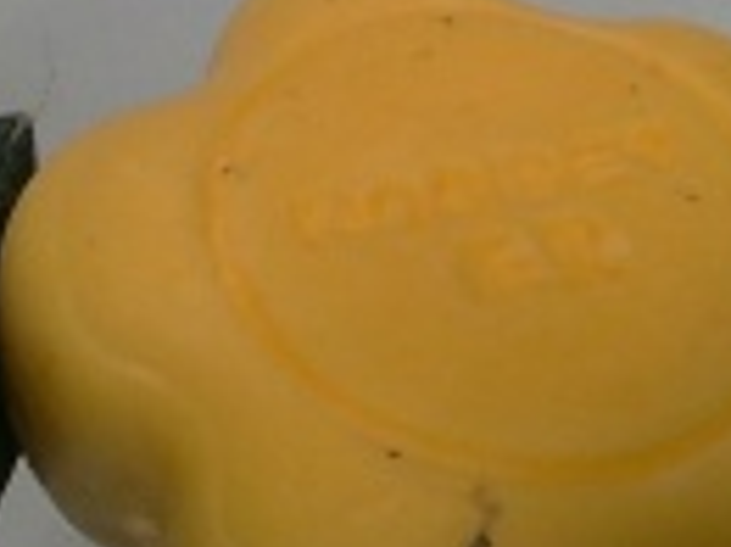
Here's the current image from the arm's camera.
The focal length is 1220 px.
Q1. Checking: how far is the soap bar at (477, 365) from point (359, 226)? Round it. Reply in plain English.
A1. As the crow flies, the soap bar at (477, 365) to point (359, 226) is 0.01m.

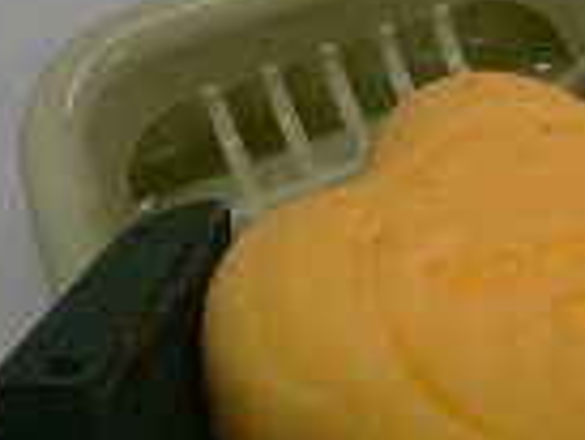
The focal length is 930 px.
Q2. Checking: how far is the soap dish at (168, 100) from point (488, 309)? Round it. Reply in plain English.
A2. As the crow flies, the soap dish at (168, 100) to point (488, 309) is 0.07m.

